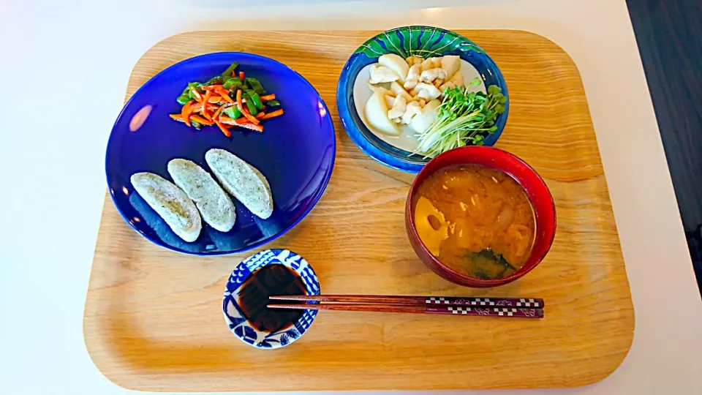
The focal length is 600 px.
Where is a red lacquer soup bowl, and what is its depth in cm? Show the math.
Pixel: (517, 174)
Opposite edges: (404, 219), (552, 200)
Size in the image = √((552 - 404)² + (219 - 200)²) = 149 px
Physical size ≈ 11.4 cm
Depth = focal length · physical size / size in the image = 600 · 11.4 / 149 = 45.9 cm
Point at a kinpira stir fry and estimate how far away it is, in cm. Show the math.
Pixel: (227, 103)
Opposite edges: (179, 103), (277, 102)
Size in the image = √((277 - 179)² + (103 - 102)²) = 98 px
Physical size ≈ 8.9 cm
Depth = focal length · physical size / size in the image = 600 · 8.9 / 98 = 54.5 cm
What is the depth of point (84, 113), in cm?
59.2
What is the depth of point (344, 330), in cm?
47.9
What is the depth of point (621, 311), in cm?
48.6
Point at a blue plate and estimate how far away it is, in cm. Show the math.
Pixel: (268, 151)
Opposite edges: (105, 159), (333, 144)
Size in the image = √((333 - 105)² + (159 - 144)²) = 228 px
Physical size ≈ 20.4 cm
Depth = focal length · physical size / size in the image = 600 · 20.4 / 228 = 53.7 cm
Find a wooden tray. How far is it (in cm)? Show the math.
Pixel: (377, 258)
Opposite edges: (88, 302), (610, 223)
Size in the image = √((610 - 88)² + (302 - 223)²) = 528 px
Physical size ≈ 43.6 cm
Depth = focal length · physical size / size in the image = 600 · 43.6 / 528 = 49.5 cm
